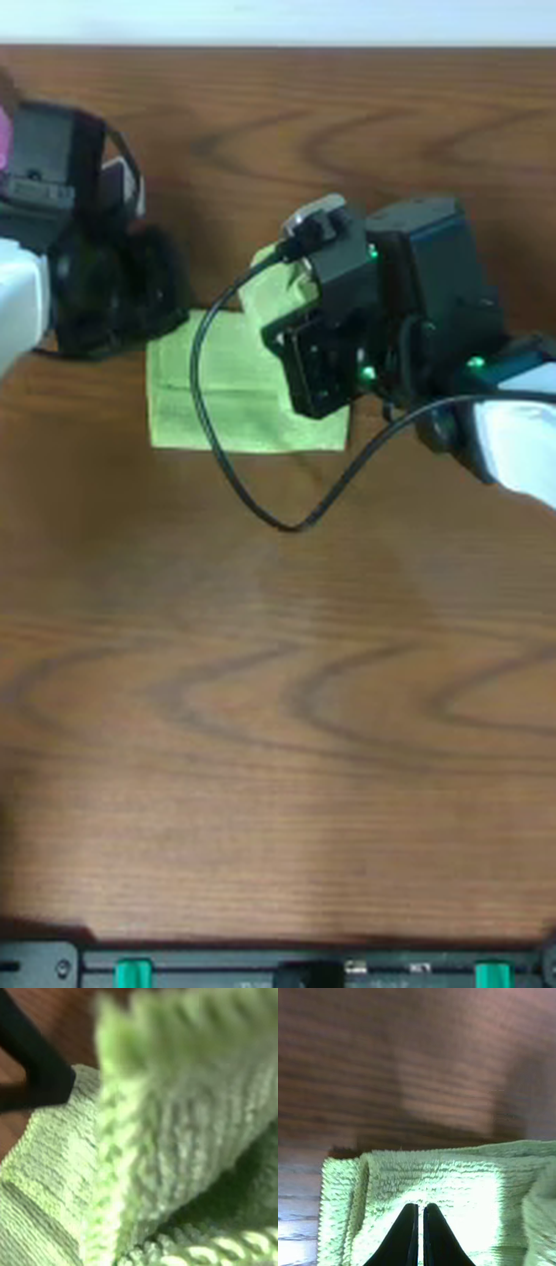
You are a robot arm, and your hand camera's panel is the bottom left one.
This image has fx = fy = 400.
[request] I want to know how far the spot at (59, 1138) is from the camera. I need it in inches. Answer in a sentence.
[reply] The distance between the lens and the spot at (59, 1138) is 7.3in.
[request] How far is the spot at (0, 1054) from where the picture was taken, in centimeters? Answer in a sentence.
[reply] Relative to the camera, the spot at (0, 1054) sits at a depth of 22.6cm.
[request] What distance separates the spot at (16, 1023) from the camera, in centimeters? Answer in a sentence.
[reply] Looking through the camera, the spot at (16, 1023) is about 12.6cm away.
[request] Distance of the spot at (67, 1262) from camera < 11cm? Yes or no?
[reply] No
